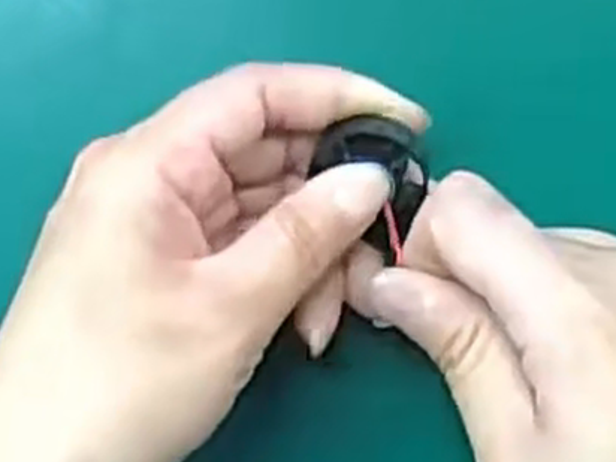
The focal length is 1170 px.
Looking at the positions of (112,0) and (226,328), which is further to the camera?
(112,0)

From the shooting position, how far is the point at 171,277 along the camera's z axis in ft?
0.818

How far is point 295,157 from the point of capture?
0.294 metres

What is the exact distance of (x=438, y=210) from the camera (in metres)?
0.262

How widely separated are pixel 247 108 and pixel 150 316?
0.055 metres

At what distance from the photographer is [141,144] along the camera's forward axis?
0.256 metres

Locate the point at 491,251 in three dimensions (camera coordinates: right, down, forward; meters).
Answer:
(0.039, 0.004, 0.252)

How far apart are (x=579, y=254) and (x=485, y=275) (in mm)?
22

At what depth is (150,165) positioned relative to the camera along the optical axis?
0.832 feet

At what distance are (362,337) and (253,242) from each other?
6.5cm

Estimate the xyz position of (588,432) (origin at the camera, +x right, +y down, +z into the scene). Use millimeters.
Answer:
(57, 41, 240)

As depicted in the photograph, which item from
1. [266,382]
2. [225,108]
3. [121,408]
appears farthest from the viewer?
[266,382]

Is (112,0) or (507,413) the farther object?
(112,0)

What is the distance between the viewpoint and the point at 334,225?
0.274 metres

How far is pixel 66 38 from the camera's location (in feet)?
1.034

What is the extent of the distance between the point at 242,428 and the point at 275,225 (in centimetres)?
7.1

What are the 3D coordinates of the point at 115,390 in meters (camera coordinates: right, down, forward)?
(-0.039, 0.032, 0.243)

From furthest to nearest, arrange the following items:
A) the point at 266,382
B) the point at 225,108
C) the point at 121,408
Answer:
the point at 266,382 → the point at 225,108 → the point at 121,408

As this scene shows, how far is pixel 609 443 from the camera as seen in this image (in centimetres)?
23.8

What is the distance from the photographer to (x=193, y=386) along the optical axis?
0.248 m

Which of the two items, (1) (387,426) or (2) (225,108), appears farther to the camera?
(1) (387,426)

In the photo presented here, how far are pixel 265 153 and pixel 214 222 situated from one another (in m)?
0.021
